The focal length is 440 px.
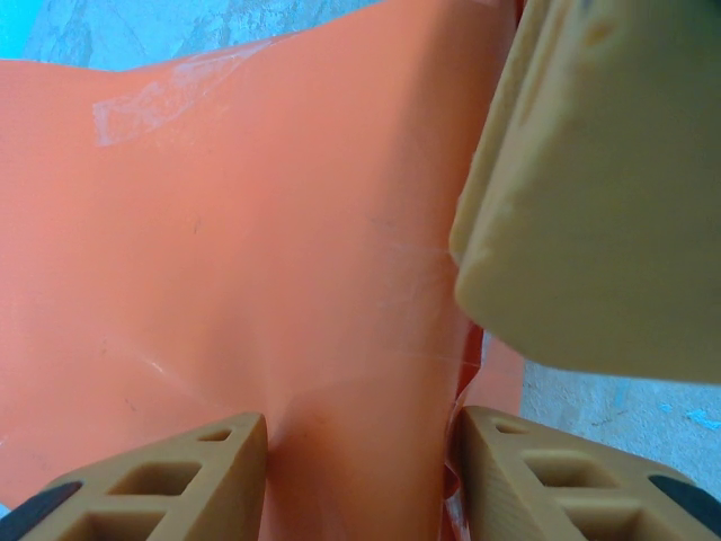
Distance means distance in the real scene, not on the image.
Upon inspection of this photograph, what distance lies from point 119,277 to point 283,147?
62 mm

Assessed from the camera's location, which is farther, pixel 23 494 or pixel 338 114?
pixel 23 494

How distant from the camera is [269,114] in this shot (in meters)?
0.109

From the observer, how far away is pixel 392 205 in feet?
0.286

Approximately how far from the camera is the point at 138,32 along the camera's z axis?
29.2 cm

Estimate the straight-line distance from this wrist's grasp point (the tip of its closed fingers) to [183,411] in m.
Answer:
0.044

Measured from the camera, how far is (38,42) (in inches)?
14.41

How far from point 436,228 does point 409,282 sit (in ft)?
0.037

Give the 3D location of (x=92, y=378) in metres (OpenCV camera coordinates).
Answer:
(-0.074, 0.031, 0.122)

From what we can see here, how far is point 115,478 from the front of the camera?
65 millimetres

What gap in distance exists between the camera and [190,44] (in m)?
0.260

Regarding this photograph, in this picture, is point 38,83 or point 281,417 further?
point 38,83

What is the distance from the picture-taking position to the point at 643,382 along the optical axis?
12.2cm

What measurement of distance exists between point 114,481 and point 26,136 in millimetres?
137

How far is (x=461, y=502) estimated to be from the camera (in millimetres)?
86

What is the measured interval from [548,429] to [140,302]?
104 mm

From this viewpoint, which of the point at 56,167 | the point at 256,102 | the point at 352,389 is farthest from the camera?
the point at 56,167

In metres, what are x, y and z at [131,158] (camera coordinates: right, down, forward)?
(-0.067, -0.033, 0.130)

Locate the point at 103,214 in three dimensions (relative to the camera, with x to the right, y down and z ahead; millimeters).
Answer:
(-76, -16, 131)

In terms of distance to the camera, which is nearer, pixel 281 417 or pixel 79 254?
pixel 281 417

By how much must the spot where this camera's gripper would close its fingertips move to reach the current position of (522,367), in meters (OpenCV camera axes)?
(0.051, -0.003, 0.044)

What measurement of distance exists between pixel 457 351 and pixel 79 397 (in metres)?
0.109

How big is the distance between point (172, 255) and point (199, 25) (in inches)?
8.08

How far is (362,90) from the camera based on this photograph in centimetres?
9.6

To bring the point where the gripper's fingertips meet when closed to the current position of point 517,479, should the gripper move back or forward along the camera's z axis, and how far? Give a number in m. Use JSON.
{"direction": "back", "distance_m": 0.031}

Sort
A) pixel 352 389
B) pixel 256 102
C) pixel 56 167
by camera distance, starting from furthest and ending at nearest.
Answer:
1. pixel 56 167
2. pixel 256 102
3. pixel 352 389

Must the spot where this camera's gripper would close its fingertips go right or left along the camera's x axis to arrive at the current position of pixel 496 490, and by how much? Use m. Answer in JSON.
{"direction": "right", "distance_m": 0.021}
